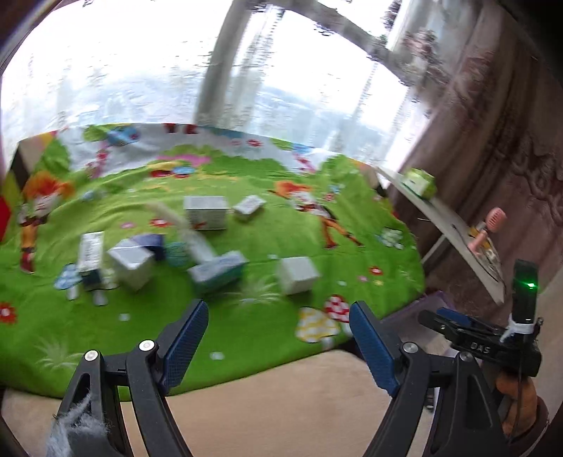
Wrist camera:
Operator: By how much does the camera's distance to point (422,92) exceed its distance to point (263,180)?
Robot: 0.108 meters behind.
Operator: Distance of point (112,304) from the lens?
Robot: It's roughly 0.188 meters from the lens.
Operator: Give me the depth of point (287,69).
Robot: Looks like 0.520 meters.
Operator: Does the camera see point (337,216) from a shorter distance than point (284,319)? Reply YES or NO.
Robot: NO
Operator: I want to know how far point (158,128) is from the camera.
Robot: About 0.475 meters from the camera.
